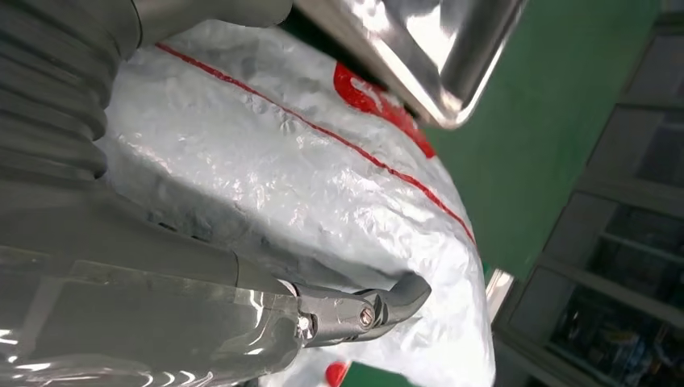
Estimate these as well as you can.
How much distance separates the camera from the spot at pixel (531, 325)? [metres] 3.04 m.
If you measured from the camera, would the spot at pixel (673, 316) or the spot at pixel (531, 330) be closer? The spot at pixel (673, 316).
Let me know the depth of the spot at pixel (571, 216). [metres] 3.07 m.
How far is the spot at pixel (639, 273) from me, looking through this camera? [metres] 2.69 m.
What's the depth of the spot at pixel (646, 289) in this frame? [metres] 2.64 m.
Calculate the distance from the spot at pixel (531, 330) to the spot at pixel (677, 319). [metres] 0.95 m.
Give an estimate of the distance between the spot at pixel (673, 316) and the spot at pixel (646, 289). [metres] 0.23 m.
